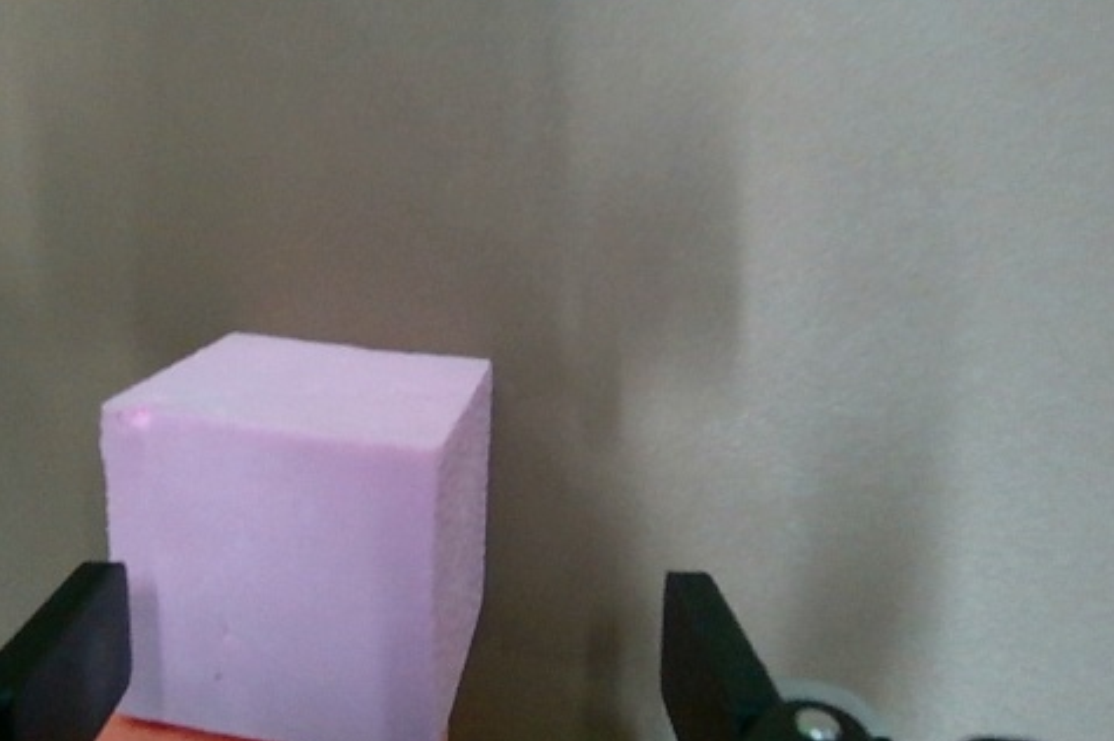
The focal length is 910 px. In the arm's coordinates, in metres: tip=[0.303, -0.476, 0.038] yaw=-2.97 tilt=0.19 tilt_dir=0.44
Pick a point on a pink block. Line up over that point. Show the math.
Pink block: at (294, 582)
Where the gripper would land: (398, 618)
Offset right in the image ≈ -0.014 m
Offset up in the image ≈ 0.012 m
Image right, in the arm's axes = (cos(yaw), sin(yaw)) = (cos(-2.97), sin(-2.97)) = (-0.985, -0.171)
Image up, in the arm's axes = (-sin(yaw), cos(yaw)) = (0.171, -0.985)
Move = offset right × image right + offset up × image up = -0.014 × (-0.985, -0.171) + 0.012 × (0.171, -0.985) = (0.016, -0.009) m
Target = tip + move = (0.303, -0.476) + (0.016, -0.009) = (0.319, -0.485) m
Length of the move = √(0.016² + (-0.009)²) = 0.018 m
Lined up to begin with (within 0.02 m)? 0.018 < 0.02, so yes
